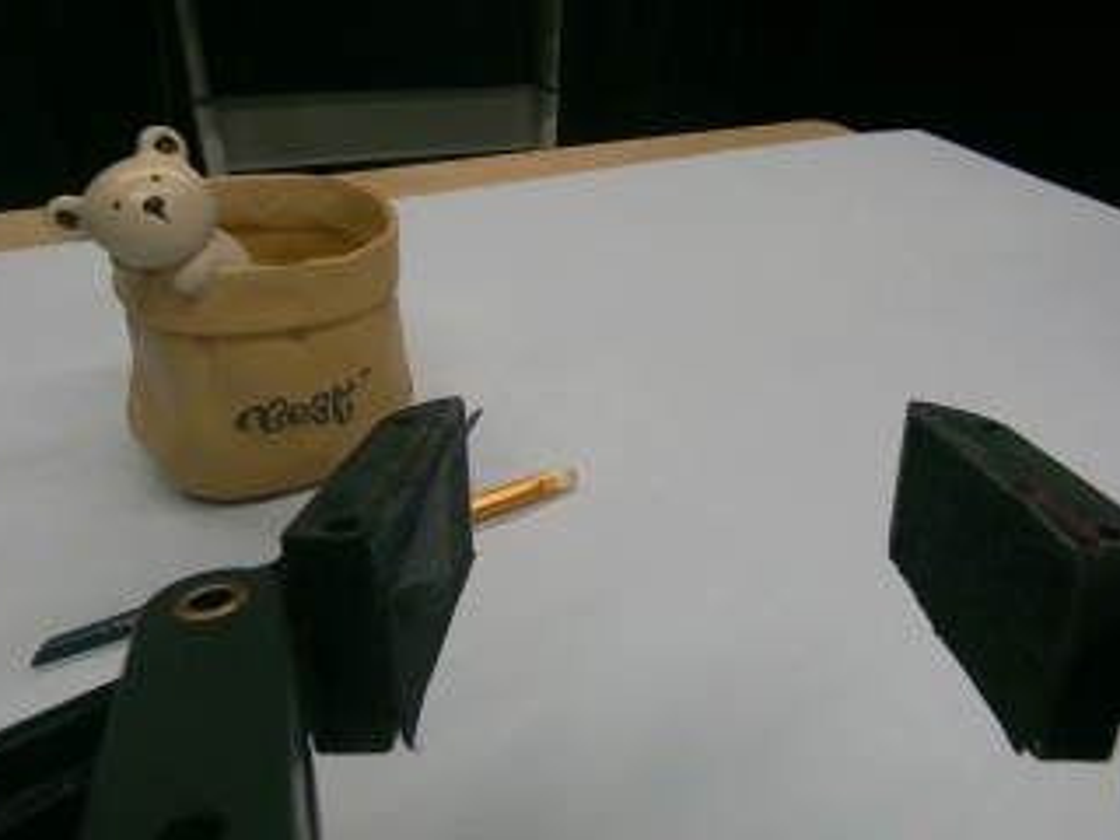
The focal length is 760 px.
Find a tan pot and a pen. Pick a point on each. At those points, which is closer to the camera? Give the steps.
Tan pot: pixel (271, 376), depth: about 20.9 cm
Pen: pixel (533, 488), depth: about 24.4 cm
Comparison: 20.9 < 24.4
Answer: tan pot
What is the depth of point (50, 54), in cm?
130.4
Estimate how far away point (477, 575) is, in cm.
21.9
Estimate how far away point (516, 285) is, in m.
0.362
